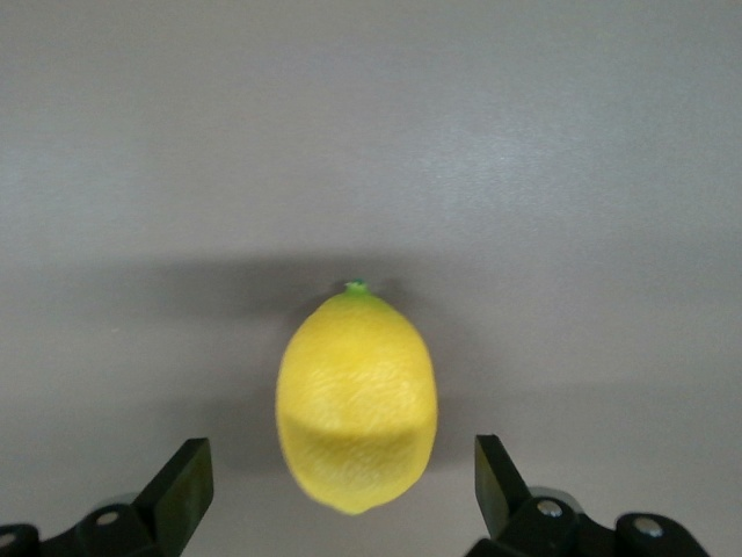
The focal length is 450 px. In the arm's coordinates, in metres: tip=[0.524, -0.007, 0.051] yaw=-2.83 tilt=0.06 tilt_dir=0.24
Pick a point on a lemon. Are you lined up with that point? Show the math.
Lemon: at (357, 400)
Where the gripper would land: (344, 443)
Error right in the picture ≈ 0.005 m
Error up in the picture ≈ 0.017 m
Picture right, in the arm's axes = (cos(yaw), sin(yaw)) = (cos(-2.83), sin(-2.83)) = (-0.952, -0.307)
Picture up, in the arm's axes = (-sin(yaw), cos(yaw)) = (0.307, -0.952)
Move = error right × picture right + error up × picture up = 0.005 × (-0.952, -0.307) + 0.017 × (0.307, -0.952) = (0.000, -0.018) m
New position = tip + move = (0.524, -0.007) + (0.000, -0.018) = (0.524, -0.025) m
Distance to move = √(0.000² + (-0.018)²) = 0.018 m
Lined up (within 0.02 m)? 0.018 < 0.02, so yes
